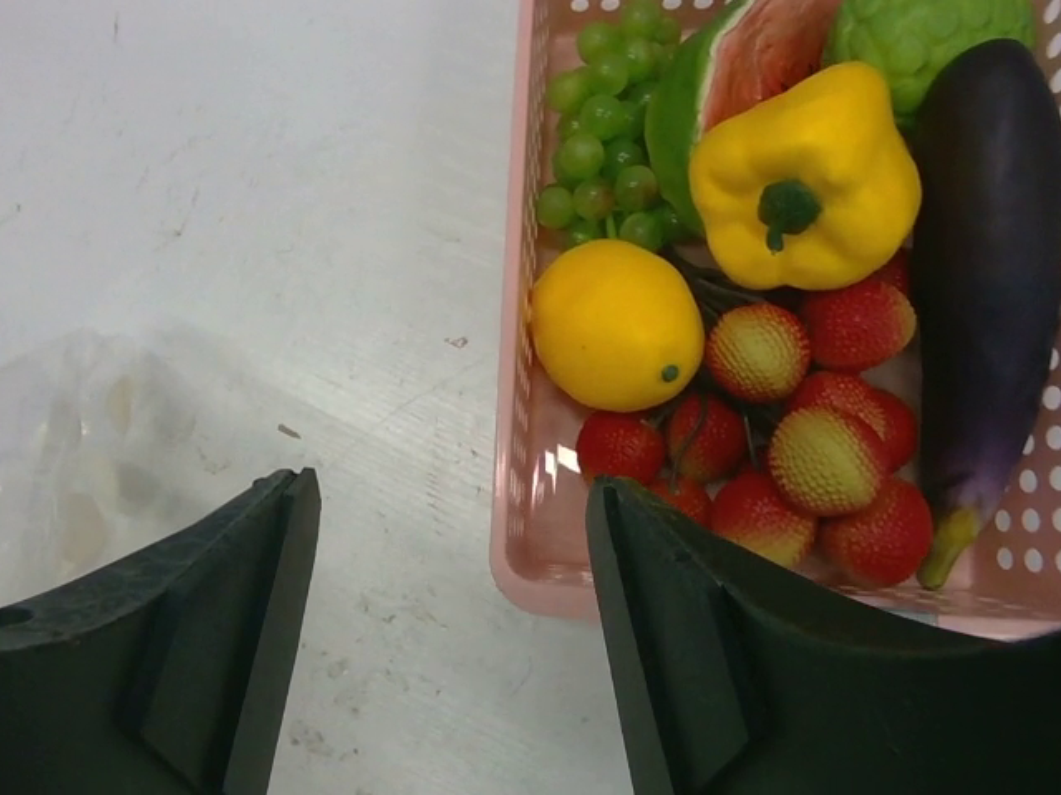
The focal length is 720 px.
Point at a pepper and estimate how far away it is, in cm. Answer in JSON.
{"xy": [803, 173], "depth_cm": 23.4}
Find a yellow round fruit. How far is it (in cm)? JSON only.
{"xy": [617, 322], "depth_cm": 26.3}
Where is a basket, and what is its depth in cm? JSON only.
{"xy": [1056, 567], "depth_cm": 25.2}
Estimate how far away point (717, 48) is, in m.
0.28
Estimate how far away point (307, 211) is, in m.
0.37
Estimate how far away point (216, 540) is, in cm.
10.0
